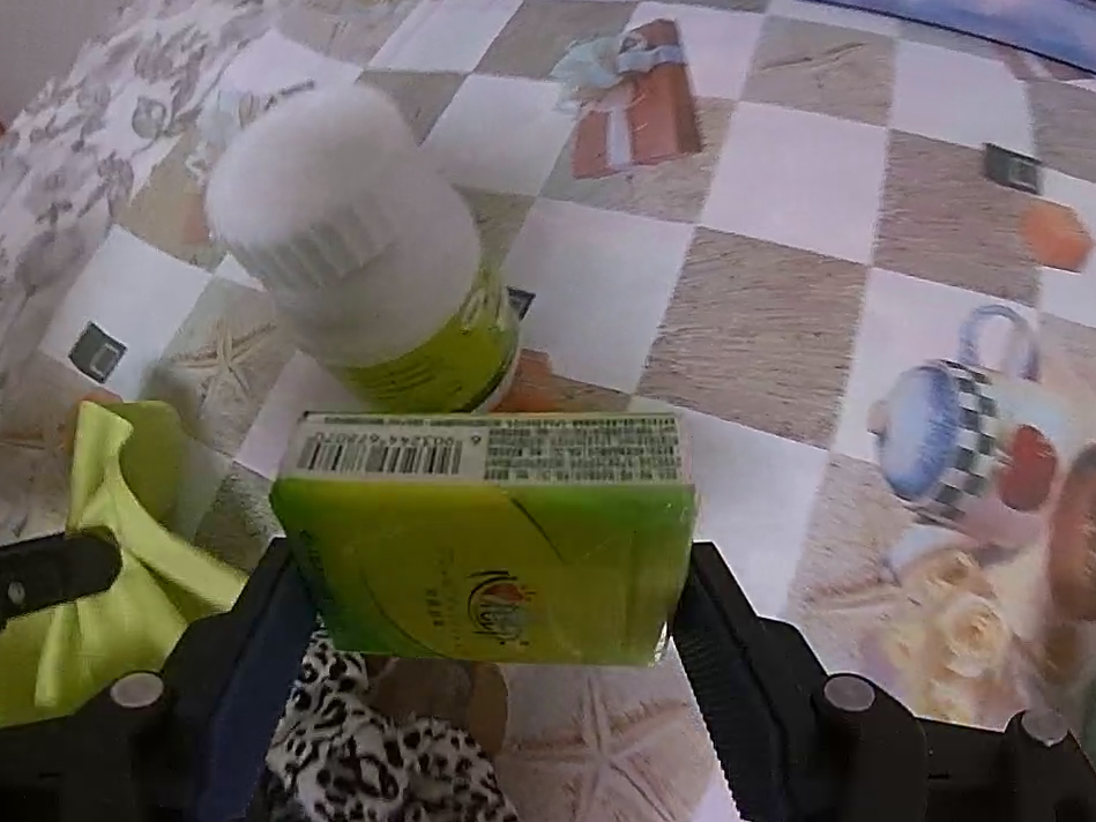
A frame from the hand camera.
<question>Ranking the objects by how close they appear to the image's bottom edge, closest first, does the black-and-white spotted scrunchie rank above the white jar?</question>
<answer>yes</answer>
<question>If the photo were rotated 180 degrees, which side would the white jar end up on, left or right?</question>
<answer>right</answer>
<question>If a hook dragged the white jar horizontally until it lined up with the picture's centre, would it move right or left?</question>
<answer>right</answer>
<question>If the image were displayed upside down on a monitor, which of the green pack or the white jar would a viewer see further up the screen?</question>
<answer>the green pack</answer>
